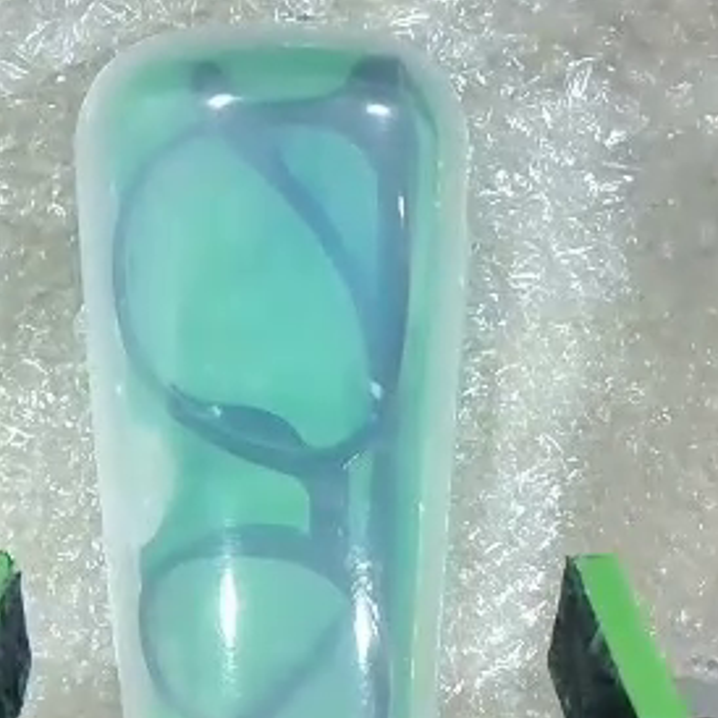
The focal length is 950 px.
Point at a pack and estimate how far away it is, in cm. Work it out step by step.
Position in the image: (263, 533)
Edges: (95, 452), (452, 452)
Size in pixels = 452 − 95 = 357 px
True size ≈ 6.4 cm
Distance = focal length × true size ÷ size in pixels = 950 × 6.4 ÷ 357 = 17.0 cm
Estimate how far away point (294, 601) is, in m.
0.165
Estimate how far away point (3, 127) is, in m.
0.160
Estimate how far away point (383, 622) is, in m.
0.167
